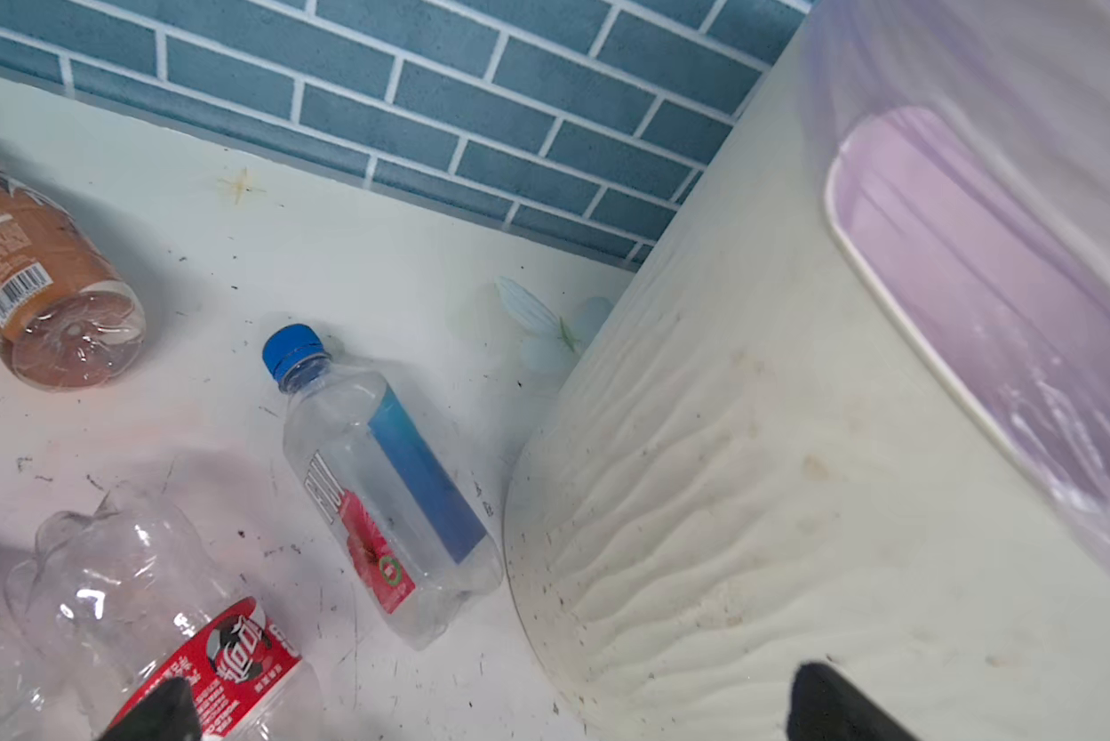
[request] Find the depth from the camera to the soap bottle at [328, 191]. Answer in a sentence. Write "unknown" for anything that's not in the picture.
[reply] unknown
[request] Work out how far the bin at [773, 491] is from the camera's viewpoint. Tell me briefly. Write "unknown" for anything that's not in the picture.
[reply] 19.4 centimetres.
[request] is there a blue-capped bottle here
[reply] Yep.
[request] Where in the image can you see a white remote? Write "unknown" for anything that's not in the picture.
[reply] unknown
